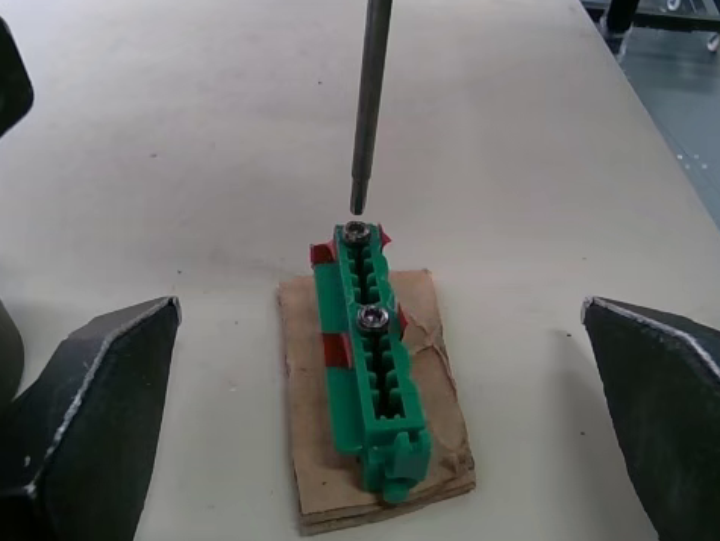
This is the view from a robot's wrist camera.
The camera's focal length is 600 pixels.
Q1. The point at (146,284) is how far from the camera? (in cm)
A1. 12.2

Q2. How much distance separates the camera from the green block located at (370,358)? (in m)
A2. 0.093

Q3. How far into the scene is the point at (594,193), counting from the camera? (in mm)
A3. 147

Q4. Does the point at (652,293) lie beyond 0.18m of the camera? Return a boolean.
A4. False

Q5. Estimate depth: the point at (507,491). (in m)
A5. 0.092

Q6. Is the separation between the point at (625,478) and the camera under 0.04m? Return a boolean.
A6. False

